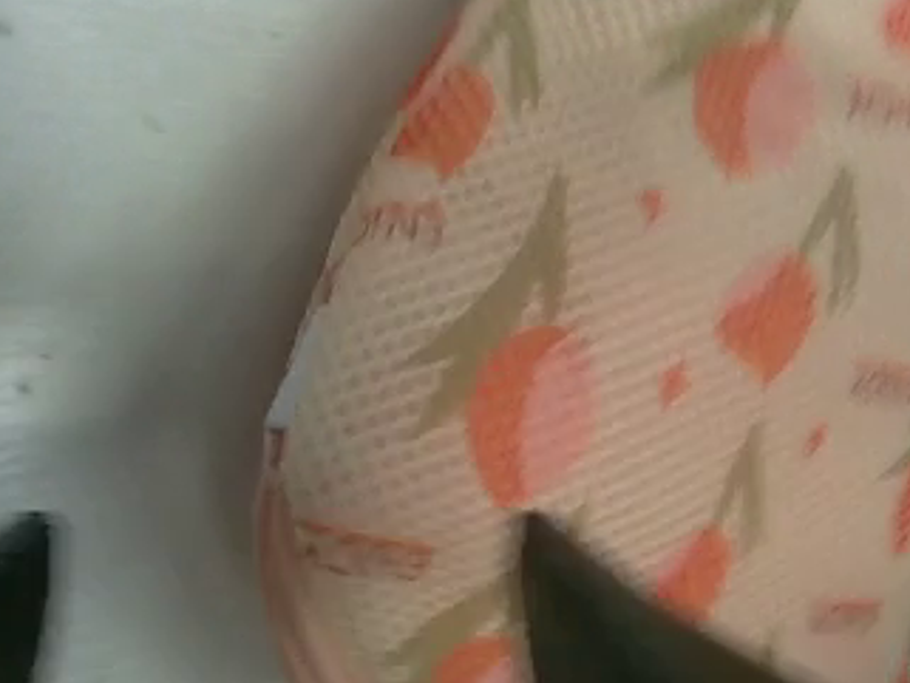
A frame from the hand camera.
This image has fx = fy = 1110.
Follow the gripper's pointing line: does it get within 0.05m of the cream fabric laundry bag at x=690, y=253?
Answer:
No.
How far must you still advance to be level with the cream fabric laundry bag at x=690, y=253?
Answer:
6.4cm.
